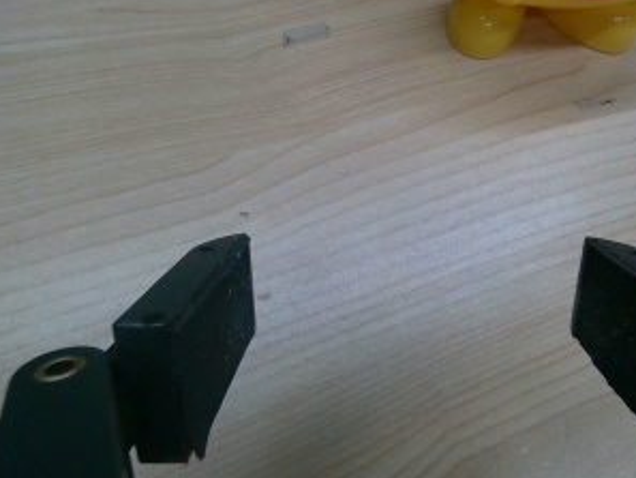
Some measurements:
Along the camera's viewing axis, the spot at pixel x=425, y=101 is 18 cm out.
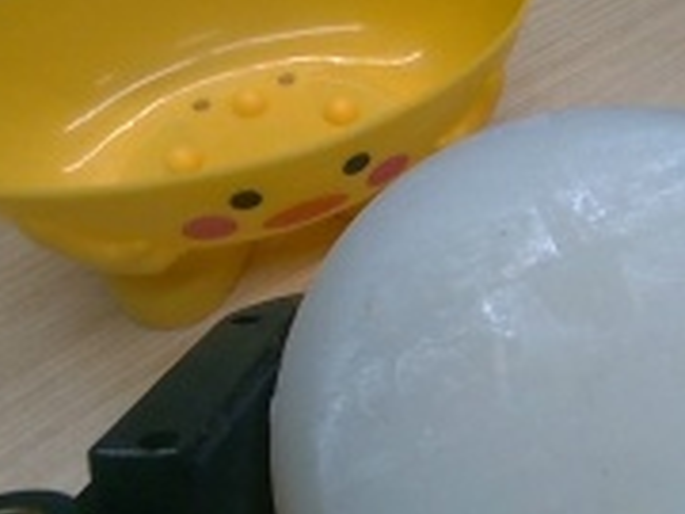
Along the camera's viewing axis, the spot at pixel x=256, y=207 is 16 cm out.
